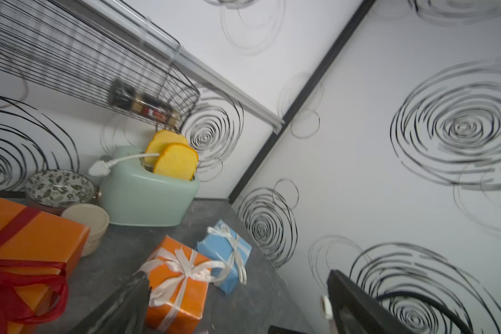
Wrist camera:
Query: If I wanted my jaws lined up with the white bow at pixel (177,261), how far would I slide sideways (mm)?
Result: 126 mm left, more or less.
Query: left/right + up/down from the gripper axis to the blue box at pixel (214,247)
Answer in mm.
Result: Aligning the claw with the blue box at pixel (214,247) in the gripper frame takes 58 mm left and 323 mm down.
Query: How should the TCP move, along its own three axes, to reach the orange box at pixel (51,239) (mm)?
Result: Shift 280 mm left, 132 mm down and 146 mm forward.
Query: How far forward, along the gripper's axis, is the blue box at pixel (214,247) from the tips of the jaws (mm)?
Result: That'd be 299 mm.
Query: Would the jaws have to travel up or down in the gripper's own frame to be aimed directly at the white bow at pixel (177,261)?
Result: In the gripper's own frame, the vertical direction toward the white bow at pixel (177,261) is down.
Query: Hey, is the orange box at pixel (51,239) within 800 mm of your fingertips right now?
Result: Yes.
